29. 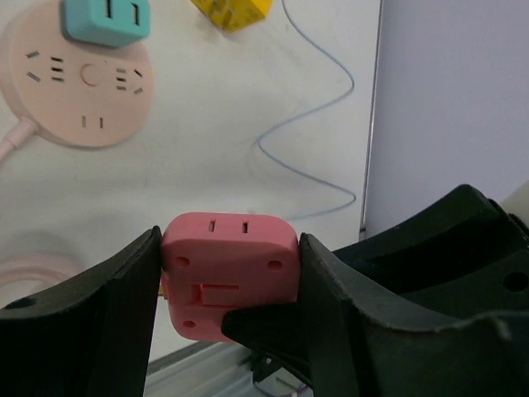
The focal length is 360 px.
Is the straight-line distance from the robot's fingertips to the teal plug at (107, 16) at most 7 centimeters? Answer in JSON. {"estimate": false}
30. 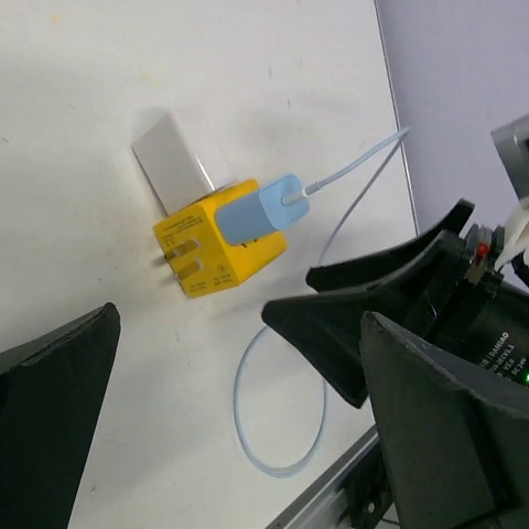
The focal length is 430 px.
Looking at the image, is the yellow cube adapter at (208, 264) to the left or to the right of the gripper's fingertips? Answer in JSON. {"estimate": "left"}
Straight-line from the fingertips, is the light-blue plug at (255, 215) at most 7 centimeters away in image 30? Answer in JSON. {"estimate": false}
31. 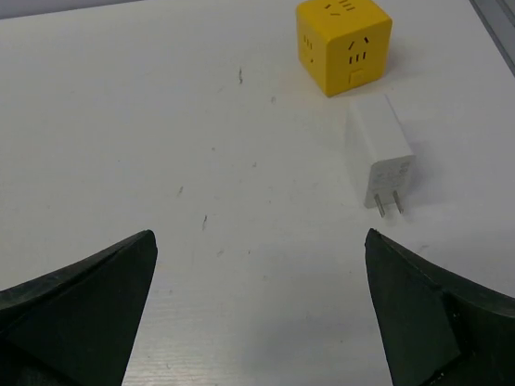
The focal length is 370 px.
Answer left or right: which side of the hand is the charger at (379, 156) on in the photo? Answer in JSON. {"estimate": "right"}
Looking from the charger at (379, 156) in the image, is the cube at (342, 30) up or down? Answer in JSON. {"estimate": "up"}
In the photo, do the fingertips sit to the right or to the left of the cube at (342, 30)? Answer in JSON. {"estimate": "left"}
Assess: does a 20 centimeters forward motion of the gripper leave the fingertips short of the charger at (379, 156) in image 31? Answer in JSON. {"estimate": false}
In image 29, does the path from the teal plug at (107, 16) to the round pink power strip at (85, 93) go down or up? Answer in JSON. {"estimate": "down"}
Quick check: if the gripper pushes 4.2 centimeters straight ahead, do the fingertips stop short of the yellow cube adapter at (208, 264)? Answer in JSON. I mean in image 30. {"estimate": true}
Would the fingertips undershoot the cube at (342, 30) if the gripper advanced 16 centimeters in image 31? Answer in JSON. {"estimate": true}
